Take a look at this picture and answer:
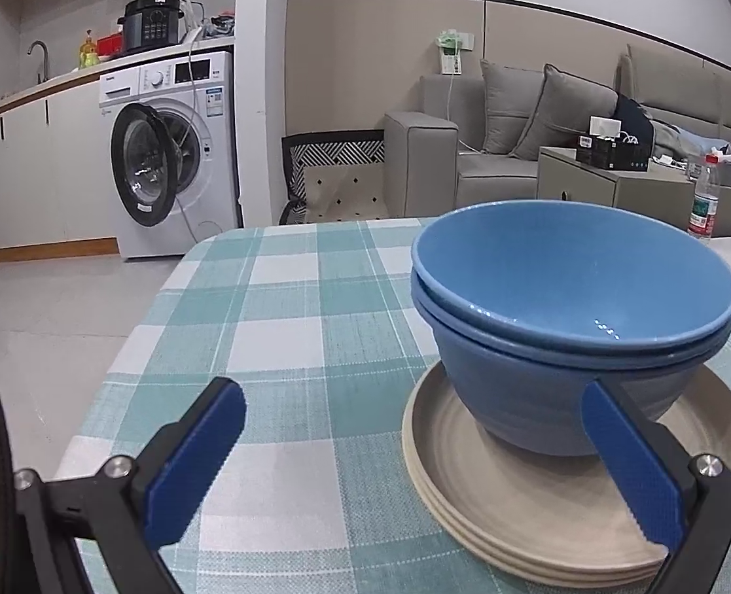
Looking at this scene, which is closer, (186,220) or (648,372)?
(648,372)

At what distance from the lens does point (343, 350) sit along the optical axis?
1.040 ft

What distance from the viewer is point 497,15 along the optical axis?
5.454ft

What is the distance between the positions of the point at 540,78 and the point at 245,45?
1350 millimetres

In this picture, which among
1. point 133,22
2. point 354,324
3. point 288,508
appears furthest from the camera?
point 133,22

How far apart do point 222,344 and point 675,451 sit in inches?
12.65

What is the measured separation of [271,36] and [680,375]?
176.2 centimetres

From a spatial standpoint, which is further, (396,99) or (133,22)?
(396,99)

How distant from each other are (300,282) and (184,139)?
131.3cm

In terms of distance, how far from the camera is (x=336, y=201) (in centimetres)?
213.7

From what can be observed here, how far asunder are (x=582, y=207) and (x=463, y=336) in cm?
15.9

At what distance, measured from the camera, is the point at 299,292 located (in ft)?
1.330

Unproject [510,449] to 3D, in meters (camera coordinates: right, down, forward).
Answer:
(0.077, 0.085, 0.200)

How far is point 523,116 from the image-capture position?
5.306 ft

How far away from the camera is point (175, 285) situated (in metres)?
0.420

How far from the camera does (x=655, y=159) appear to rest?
1.053m

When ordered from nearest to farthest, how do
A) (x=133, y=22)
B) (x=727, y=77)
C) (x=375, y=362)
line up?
1. (x=375, y=362)
2. (x=133, y=22)
3. (x=727, y=77)

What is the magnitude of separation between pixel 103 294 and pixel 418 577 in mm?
1619

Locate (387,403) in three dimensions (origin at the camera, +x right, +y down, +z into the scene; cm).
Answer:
(1.3, 7.1, 26.3)

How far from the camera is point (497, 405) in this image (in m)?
0.154

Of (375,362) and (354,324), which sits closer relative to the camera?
(375,362)

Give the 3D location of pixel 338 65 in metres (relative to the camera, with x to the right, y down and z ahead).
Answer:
(-0.168, -1.161, 1.793)

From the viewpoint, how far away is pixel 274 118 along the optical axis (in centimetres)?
163.8
